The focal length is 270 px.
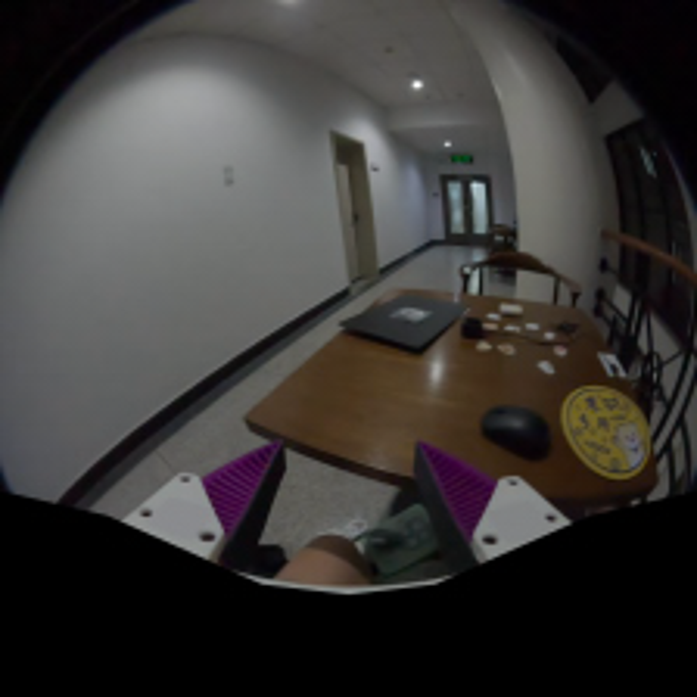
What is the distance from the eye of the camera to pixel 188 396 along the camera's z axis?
164.4 centimetres

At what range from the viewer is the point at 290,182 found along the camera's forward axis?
2.117 meters

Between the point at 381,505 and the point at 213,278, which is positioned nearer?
the point at 381,505

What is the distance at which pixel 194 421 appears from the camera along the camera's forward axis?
1.537 metres

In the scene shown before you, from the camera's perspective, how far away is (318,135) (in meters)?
2.236

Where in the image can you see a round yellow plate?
(602, 440)

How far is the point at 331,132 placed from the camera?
2.385 meters

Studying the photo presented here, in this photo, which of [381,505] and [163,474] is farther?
[163,474]

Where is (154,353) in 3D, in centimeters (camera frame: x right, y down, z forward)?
(-121.7, 3.5, 137.8)

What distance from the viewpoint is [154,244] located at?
1228 millimetres

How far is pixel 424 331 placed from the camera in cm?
59.9

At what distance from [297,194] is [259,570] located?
271.0cm

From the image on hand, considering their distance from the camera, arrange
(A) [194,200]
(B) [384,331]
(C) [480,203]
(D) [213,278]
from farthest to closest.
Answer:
(C) [480,203], (D) [213,278], (A) [194,200], (B) [384,331]

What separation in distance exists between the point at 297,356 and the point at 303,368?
1.682 meters

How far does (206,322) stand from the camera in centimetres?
172.2

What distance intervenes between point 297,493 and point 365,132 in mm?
4233

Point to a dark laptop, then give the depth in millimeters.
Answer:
(402, 318), 675 millimeters

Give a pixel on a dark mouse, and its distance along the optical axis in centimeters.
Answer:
(514, 430), 28.5 centimeters

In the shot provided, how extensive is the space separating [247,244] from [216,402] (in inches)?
47.34

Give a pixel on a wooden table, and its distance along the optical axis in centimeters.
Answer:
[390, 399], 42.4 centimeters

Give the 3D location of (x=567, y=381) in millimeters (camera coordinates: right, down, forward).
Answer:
(408, 63, 379)
